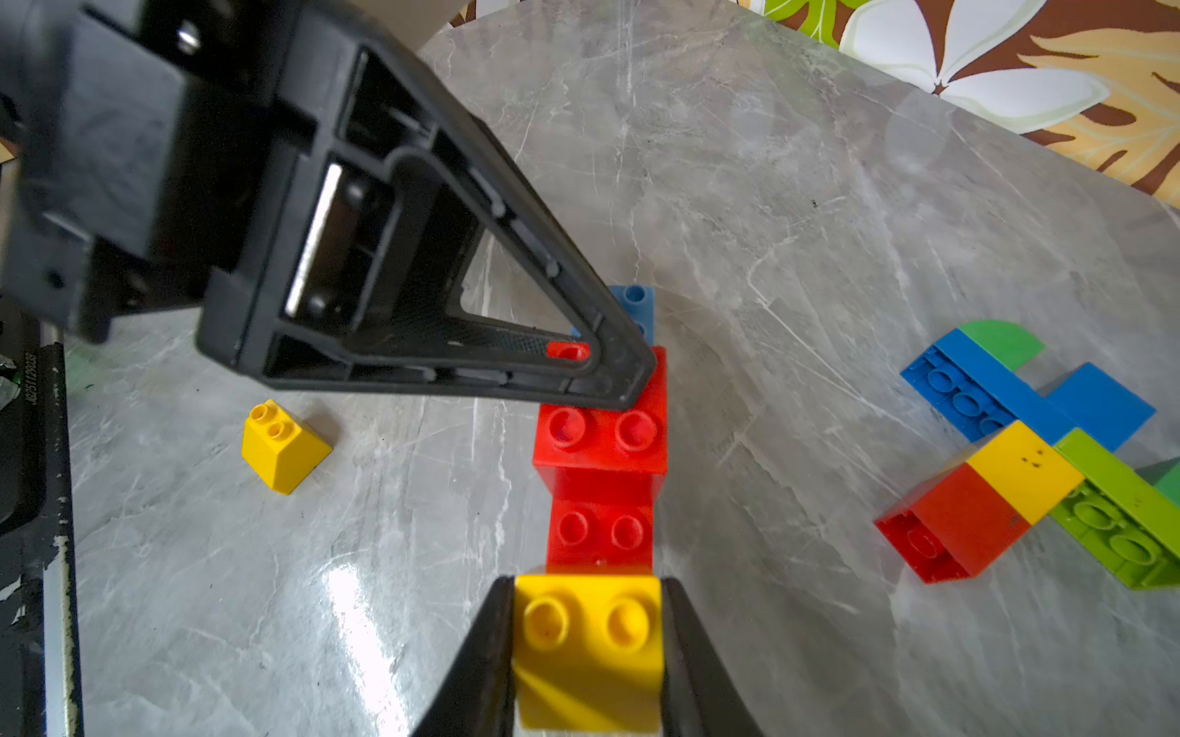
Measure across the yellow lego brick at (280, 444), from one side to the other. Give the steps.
True span ≈ 3.5 cm
Opposite edges: (257, 473), (297, 423)
Apparent span = √((297 - 257)² + (473 - 423)²) = 64 px
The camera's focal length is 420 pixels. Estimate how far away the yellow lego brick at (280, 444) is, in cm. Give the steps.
Depth = focal length · true span / apparent span = 420 · 3.5 / 64 = 23.0 cm
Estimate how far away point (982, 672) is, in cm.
18.0
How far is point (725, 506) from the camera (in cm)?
21.9
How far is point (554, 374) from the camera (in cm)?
9.3
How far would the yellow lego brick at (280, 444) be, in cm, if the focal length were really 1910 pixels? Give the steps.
Depth = focal length · true span / apparent span = 1910 · 3.5 / 64 = 104.5 cm
